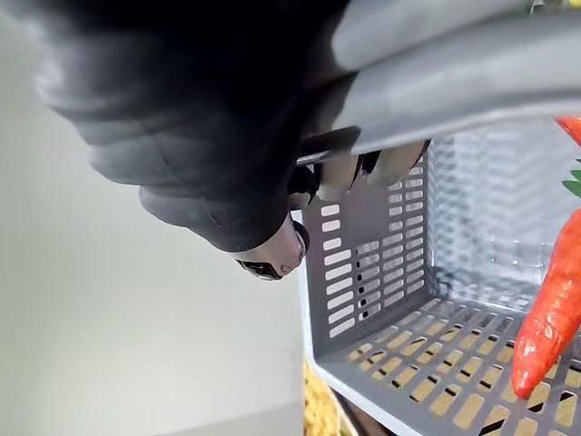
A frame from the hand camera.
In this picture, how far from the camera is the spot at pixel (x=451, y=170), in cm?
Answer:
It's about 29.7 cm away.
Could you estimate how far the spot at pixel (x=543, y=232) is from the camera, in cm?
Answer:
That's 25.2 cm.
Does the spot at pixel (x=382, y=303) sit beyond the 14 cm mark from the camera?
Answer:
yes
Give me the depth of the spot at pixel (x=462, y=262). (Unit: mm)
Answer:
306 mm or so.
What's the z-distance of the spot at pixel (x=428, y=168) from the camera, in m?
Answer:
It's 0.315 m away.
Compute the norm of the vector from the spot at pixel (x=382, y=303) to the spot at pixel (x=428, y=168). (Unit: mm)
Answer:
roughly 163 mm
